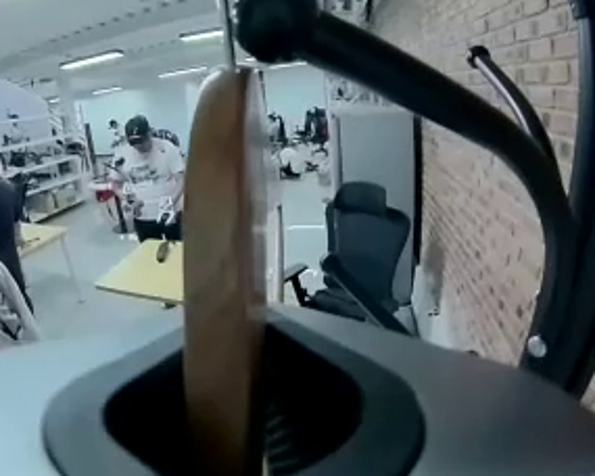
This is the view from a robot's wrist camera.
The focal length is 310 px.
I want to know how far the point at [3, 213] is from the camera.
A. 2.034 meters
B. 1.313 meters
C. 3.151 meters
B. 1.313 meters

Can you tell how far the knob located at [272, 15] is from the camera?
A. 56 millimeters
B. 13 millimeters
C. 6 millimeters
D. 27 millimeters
A. 56 millimeters

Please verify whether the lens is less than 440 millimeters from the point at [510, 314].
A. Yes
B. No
B. No

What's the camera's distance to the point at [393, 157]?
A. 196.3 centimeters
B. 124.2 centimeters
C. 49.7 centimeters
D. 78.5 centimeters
A. 196.3 centimeters

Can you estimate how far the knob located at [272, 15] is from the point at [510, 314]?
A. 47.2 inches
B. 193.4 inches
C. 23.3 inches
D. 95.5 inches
A. 47.2 inches

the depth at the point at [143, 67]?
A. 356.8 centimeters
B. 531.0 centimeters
A. 356.8 centimeters

